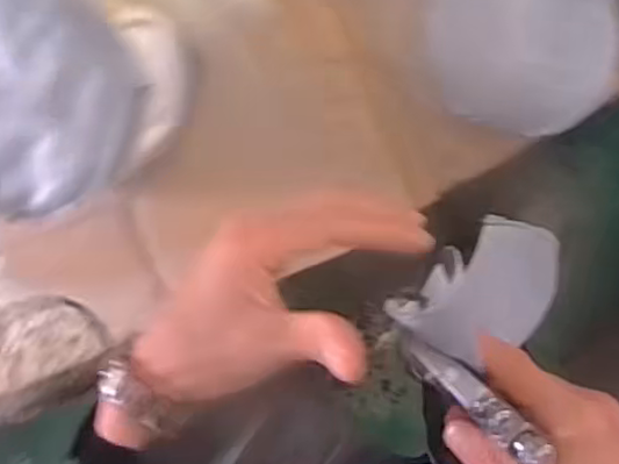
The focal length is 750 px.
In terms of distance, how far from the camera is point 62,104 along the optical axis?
1.862ft

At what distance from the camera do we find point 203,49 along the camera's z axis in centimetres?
67.4

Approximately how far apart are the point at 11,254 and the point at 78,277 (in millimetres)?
61

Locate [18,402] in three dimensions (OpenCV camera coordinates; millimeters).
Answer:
(-289, 173, 823)

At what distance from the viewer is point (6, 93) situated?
58.7 centimetres

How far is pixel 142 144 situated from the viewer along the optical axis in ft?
1.998

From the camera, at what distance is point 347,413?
721mm

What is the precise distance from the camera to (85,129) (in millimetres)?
558

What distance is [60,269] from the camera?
758 mm

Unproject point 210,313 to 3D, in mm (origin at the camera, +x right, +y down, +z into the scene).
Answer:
(-44, 38, 366)

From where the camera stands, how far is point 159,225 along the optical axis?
2.308 ft

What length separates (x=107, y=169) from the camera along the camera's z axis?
56.2cm

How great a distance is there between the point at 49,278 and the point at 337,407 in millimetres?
297

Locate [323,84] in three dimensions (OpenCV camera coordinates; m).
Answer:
(0.015, -0.130, 0.660)
